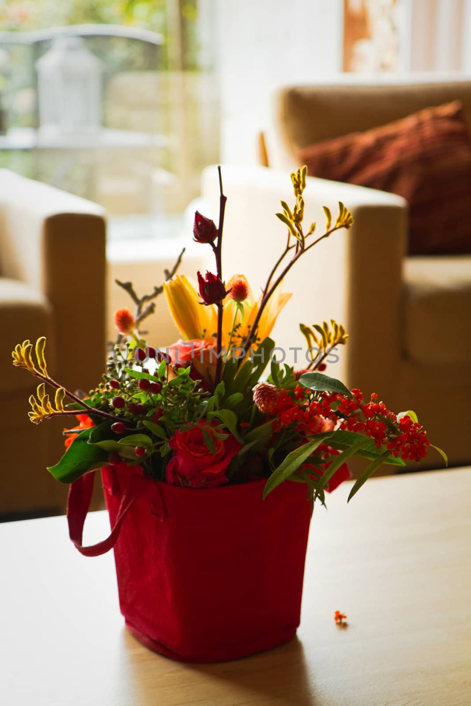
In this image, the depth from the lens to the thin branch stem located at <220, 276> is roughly 1052 mm.
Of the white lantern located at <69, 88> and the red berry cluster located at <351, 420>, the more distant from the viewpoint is the white lantern.
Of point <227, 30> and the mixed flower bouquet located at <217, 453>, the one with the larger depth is point <227, 30>.
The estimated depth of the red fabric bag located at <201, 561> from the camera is 1113 mm.
